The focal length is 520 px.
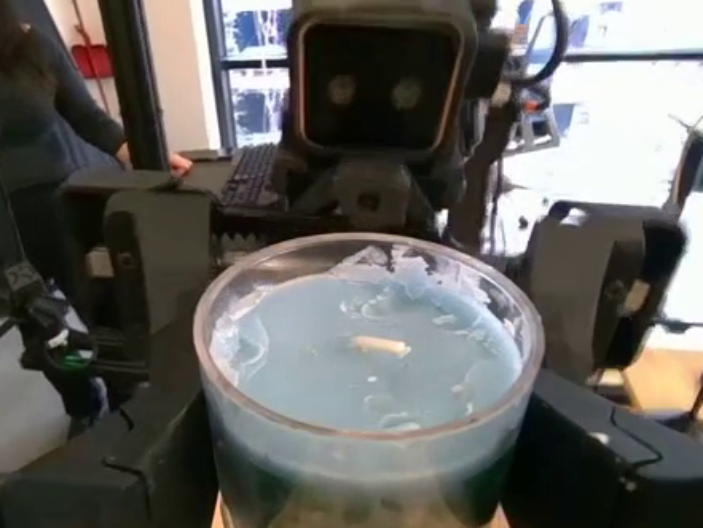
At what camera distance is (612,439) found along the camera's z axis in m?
0.067

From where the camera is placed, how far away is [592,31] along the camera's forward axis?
3240 mm

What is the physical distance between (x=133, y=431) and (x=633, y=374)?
0.583 m

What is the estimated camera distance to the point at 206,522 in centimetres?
8.1

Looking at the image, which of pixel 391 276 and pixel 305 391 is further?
pixel 391 276

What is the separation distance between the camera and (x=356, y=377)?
2.96 inches

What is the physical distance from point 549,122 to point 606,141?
0.609m

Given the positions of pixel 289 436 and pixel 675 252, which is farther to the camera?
pixel 675 252

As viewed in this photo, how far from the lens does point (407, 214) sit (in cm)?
17.0

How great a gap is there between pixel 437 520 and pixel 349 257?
0.046 metres

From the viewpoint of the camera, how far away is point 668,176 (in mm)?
3492

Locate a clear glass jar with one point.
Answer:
(365, 361)

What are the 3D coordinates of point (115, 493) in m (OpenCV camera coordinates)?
(-0.024, 0.023, 0.050)

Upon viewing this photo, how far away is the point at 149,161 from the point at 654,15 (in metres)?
3.537

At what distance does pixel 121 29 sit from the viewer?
0.497 metres

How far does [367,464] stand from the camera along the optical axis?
0.062m

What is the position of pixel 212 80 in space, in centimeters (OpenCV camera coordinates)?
(-90.8, -119.6, 331.1)

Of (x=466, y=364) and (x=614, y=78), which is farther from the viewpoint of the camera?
(x=614, y=78)
